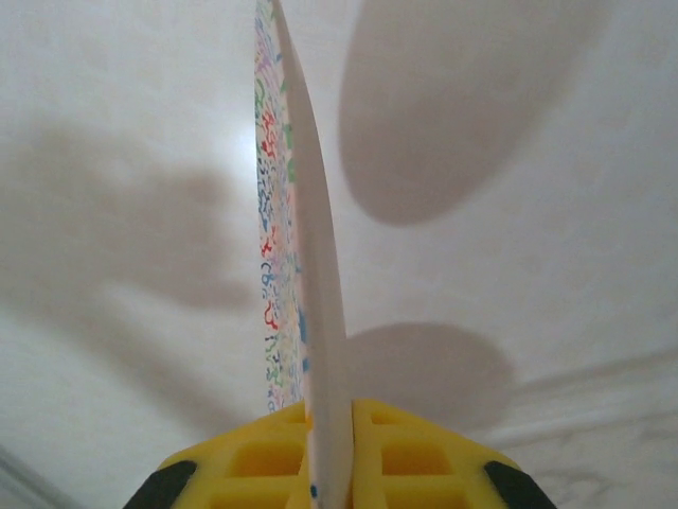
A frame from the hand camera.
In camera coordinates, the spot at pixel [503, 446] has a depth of 0.543 m.
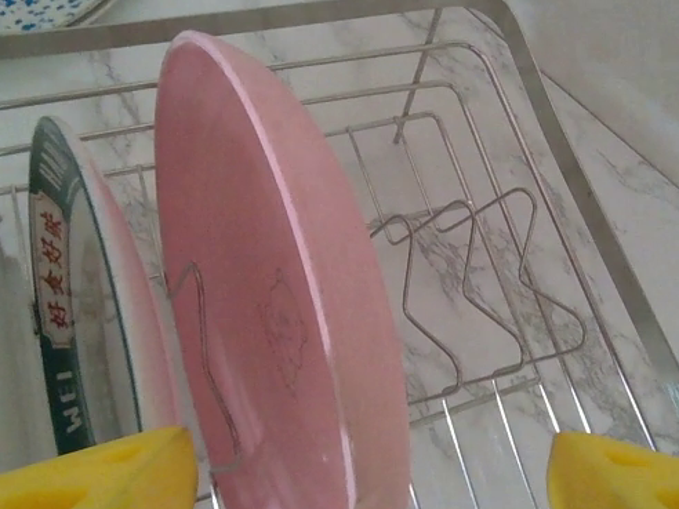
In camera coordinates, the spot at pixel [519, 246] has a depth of 0.344 m.
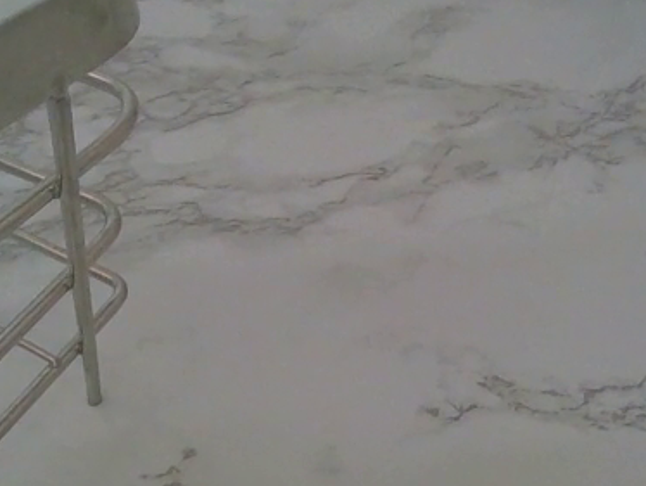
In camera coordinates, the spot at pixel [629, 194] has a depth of 0.253 m.
